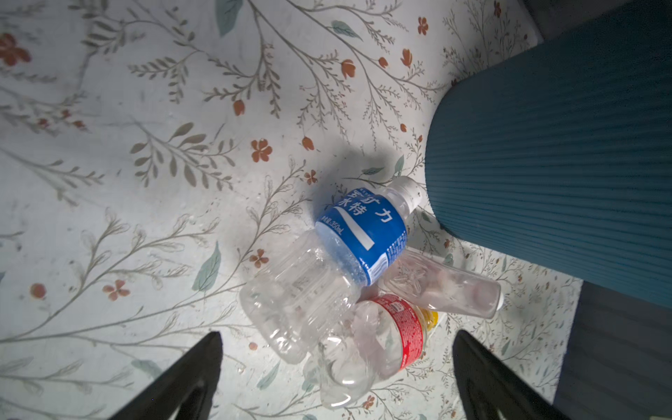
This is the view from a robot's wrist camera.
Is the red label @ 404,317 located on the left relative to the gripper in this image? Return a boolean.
false
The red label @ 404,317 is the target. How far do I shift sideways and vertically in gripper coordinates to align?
right 6.4 cm / down 8.8 cm
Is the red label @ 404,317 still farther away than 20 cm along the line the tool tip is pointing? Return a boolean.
false
